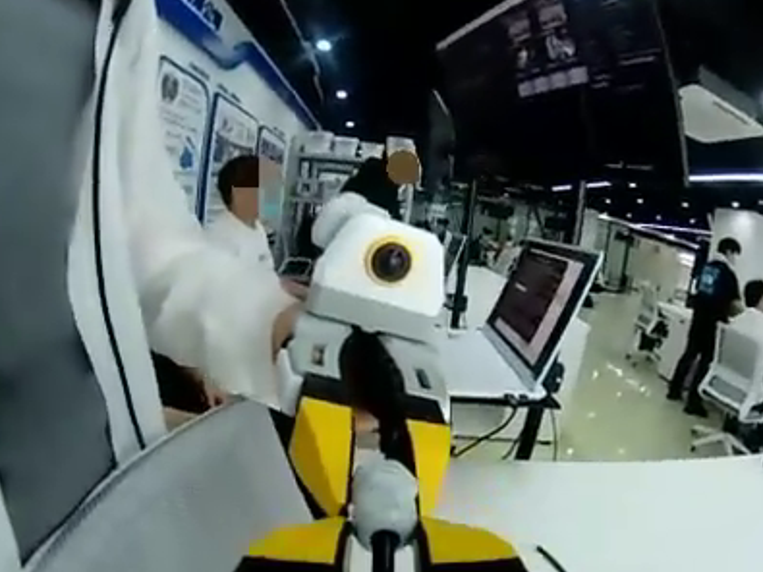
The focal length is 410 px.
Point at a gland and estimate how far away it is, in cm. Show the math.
Location: (385, 497)
Edge pixels: (352, 499), (416, 502)
Size in pixels = √((416 - 352)² + (502 - 499)²) = 64 px
Physical size ≈ 2.0 cm
Distance = focal length × physical size / size in pixels = 410 × 2.0 / 64 = 12.8 cm
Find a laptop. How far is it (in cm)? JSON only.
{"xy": [543, 310], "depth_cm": 68.0}
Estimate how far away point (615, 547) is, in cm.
47.0
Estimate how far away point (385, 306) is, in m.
0.226
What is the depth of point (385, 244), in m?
0.214
